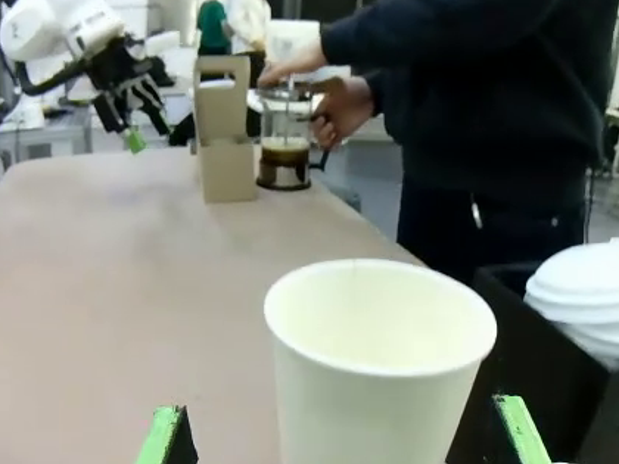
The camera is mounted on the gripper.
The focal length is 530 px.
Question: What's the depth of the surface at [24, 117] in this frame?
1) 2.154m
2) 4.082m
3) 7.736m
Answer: 1

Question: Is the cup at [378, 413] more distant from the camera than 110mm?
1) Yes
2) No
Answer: 1

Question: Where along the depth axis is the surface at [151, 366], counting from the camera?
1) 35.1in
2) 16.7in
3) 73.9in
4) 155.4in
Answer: 2

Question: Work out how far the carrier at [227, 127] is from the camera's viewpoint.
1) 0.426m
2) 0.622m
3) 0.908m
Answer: 3

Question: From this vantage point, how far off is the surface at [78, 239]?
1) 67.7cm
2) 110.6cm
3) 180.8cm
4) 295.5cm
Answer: 1

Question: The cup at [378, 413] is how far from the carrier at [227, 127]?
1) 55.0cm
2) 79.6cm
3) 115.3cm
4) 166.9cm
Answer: 2

